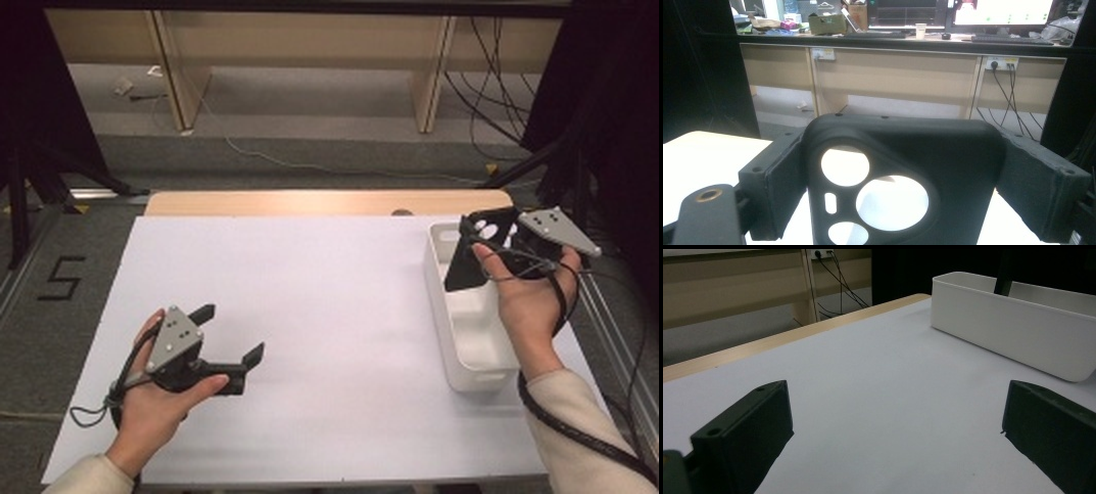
Q1. what's the real distance the surface at (671, 107) to the surface at (802, 80)
A1. About 0.79 meters, straight-line.

Q2. Give me the difference in range between the surface at (802, 80) and the surface at (681, 74), the first being farther.
A2. Looks like 0.48 meters.

Q3. Guess how far the surface at (1037, 20) is from the lens.
A3. 1.50 meters.

Q4. Farther one, the surface at (1043, 90) or the surface at (768, 9)?
A4. The surface at (768, 9) is further away.

Q5. Camera distance of the surface at (671, 107)?
A5. It's roughly 1.26 meters from the lens.

Q6. What's the range from the camera to the surface at (997, 108)?
A6. Its depth is about 1.47 meters.

